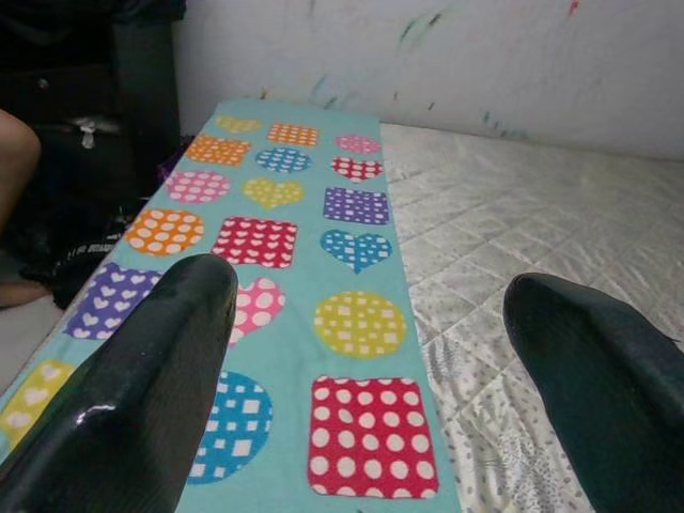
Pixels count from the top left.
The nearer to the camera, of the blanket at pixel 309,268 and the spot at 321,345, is the spot at 321,345.
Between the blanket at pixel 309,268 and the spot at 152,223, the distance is 28.3cm.
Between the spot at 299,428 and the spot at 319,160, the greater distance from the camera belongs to the spot at 319,160.
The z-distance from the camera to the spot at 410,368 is 55.8cm.
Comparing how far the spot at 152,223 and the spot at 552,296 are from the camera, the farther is the spot at 152,223.
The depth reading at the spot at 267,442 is 45.0cm.
